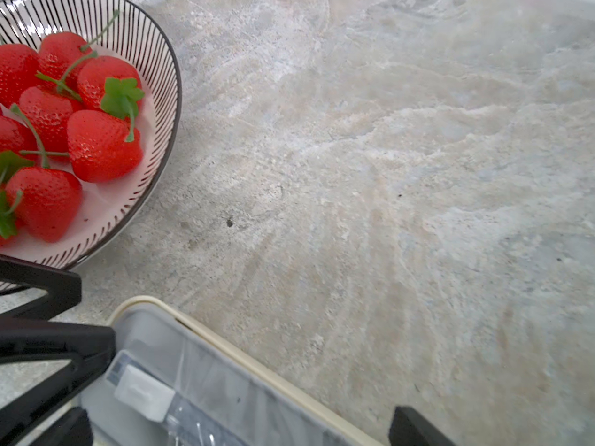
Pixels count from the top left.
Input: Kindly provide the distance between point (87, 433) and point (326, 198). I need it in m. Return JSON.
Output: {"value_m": 0.165}
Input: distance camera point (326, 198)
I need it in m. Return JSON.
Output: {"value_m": 0.206}
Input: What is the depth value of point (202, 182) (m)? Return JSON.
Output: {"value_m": 0.206}
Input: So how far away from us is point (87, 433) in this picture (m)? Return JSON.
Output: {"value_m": 0.075}
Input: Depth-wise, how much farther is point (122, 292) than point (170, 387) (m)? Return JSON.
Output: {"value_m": 0.067}
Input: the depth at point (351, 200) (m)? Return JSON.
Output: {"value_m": 0.207}
